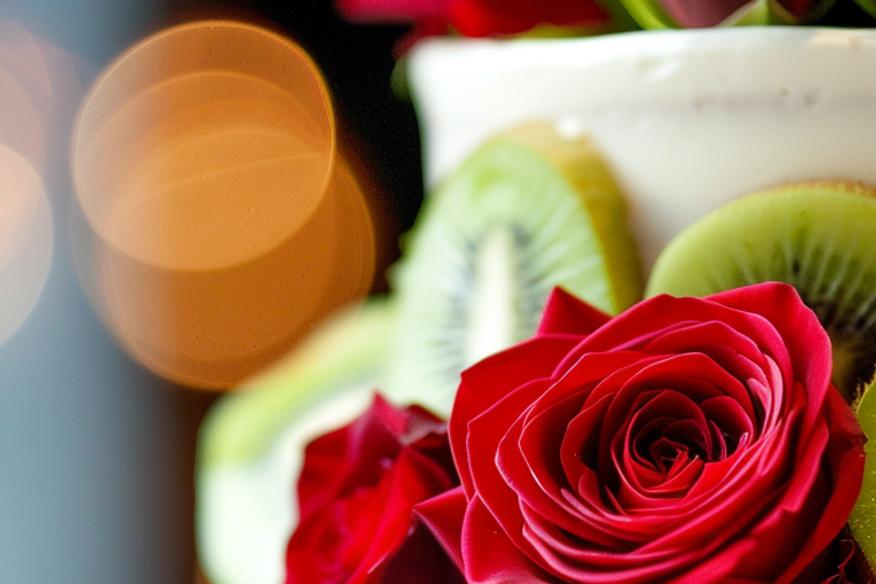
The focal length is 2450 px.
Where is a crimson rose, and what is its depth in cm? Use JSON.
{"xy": [654, 478], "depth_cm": 34.4}
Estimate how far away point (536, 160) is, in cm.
40.1
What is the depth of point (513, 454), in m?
0.347
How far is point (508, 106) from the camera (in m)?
0.414
